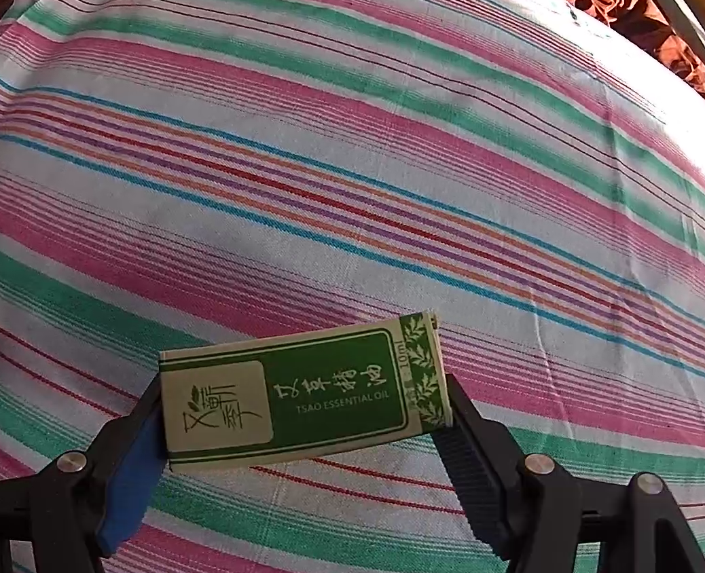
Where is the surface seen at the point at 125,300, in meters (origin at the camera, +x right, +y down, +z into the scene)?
(-0.074, 0.005, 0.123)

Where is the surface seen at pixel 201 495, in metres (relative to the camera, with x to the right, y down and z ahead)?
(-0.044, 0.064, 0.109)

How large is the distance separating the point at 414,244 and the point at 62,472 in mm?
133

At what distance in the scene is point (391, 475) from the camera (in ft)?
0.409

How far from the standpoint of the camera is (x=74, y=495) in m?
0.060

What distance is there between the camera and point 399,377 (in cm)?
10.1

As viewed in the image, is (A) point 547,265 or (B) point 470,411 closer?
(B) point 470,411

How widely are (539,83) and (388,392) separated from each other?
0.670 feet

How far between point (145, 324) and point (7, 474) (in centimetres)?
7.5

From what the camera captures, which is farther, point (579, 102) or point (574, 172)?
point (579, 102)

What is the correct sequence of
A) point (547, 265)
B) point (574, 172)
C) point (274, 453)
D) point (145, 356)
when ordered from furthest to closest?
point (574, 172)
point (547, 265)
point (145, 356)
point (274, 453)

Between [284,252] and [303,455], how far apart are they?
72 millimetres

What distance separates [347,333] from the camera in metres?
0.103

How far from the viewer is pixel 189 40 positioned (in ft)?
0.541

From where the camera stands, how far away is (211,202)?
0.141m

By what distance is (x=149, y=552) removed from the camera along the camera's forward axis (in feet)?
0.324

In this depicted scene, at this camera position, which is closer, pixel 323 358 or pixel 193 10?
pixel 323 358

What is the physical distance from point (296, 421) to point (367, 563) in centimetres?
6.3

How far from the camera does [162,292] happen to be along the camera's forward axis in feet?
0.417

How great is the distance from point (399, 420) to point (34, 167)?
0.539 feet

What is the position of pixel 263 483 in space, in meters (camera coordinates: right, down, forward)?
(-0.026, 0.061, 0.115)

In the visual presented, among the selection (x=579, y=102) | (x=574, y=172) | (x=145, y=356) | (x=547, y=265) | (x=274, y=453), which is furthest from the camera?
(x=579, y=102)

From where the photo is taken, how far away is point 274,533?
4.35 inches
